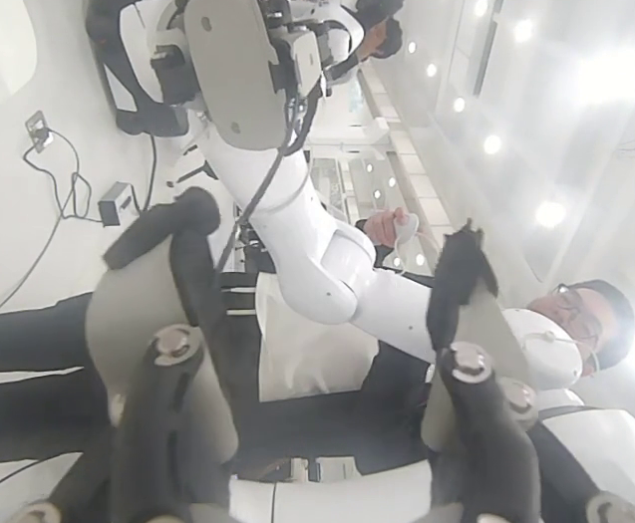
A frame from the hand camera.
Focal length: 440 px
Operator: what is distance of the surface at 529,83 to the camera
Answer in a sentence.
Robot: The camera is 5.06 m from the surface at 529,83.
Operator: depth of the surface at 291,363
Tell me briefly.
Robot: 0.88 m or so.
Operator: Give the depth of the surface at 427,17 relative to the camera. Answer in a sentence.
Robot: The depth is 6.54 m.
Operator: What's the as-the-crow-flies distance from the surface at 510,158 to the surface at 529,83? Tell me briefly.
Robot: Around 0.89 m.
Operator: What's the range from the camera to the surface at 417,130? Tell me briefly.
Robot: Maybe 6.90 m.
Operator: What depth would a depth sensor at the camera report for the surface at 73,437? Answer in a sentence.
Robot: It's about 0.87 m away.
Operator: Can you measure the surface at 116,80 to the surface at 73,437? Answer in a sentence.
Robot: I get 1.89 m.
